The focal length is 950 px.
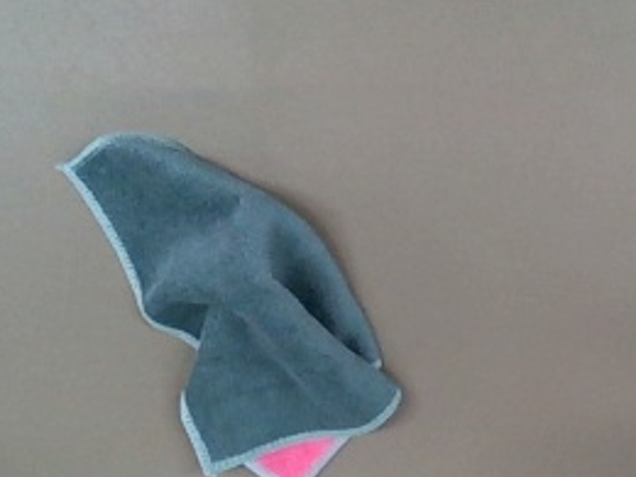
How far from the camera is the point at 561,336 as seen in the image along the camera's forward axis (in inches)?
22.12

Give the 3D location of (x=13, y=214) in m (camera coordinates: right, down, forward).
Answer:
(-0.178, -0.014, 0.588)

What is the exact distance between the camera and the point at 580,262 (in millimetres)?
555

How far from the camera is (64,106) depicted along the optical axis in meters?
0.576

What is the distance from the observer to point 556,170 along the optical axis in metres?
0.550

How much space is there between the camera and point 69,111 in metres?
0.576

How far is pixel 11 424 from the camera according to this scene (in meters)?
0.605

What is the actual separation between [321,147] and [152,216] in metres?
0.107

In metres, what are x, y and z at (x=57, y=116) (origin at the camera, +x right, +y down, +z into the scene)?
(-0.150, -0.071, 0.578)

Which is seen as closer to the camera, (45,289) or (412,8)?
(412,8)

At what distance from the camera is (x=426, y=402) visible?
576 millimetres

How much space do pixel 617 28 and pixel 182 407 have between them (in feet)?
1.128

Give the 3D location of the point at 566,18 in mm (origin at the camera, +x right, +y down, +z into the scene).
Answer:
(144, -128, 539)

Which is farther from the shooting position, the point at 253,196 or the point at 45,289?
the point at 45,289

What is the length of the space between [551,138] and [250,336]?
0.690ft

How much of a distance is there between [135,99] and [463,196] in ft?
0.654

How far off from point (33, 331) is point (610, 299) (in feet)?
1.147

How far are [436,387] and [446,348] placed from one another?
25 millimetres

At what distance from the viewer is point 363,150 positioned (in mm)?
561

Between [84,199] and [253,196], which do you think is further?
[84,199]

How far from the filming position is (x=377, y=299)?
57.2 cm
